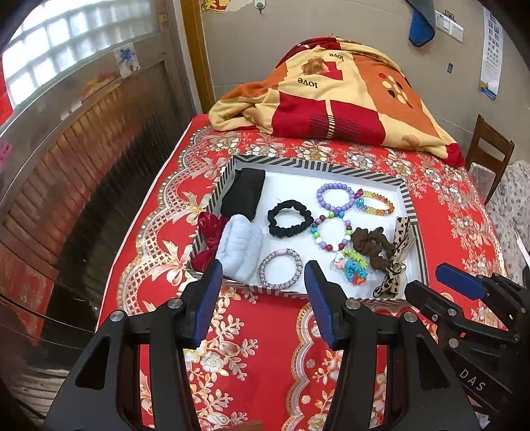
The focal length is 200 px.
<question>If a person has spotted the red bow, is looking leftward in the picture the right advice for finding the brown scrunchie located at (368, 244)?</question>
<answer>no</answer>
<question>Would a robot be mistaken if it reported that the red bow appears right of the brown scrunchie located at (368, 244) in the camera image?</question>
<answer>yes</answer>
